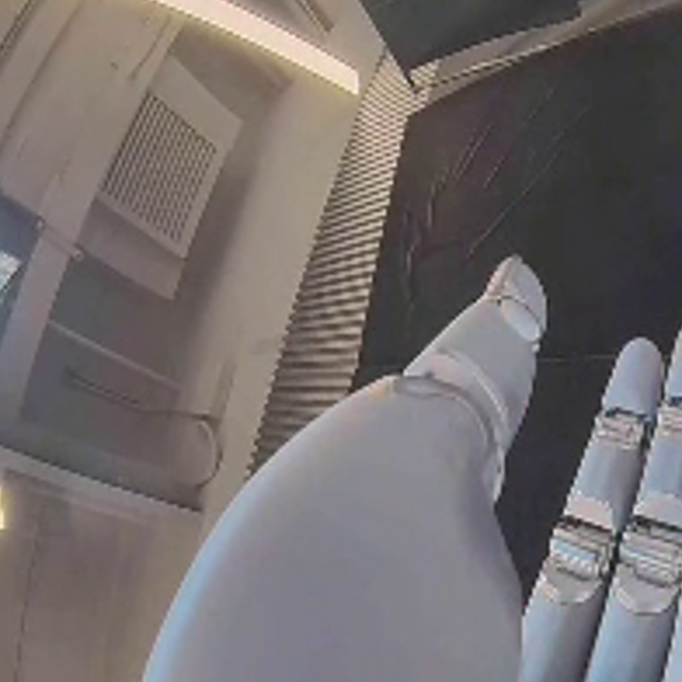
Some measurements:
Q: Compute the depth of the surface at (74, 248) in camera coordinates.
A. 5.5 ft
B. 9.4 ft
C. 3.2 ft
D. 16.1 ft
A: A. 5.5 ft
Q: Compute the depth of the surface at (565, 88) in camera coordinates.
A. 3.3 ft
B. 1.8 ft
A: A. 3.3 ft
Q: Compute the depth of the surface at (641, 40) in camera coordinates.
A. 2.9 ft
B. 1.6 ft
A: A. 2.9 ft
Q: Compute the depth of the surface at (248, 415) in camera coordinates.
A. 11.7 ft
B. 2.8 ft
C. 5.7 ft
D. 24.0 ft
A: C. 5.7 ft
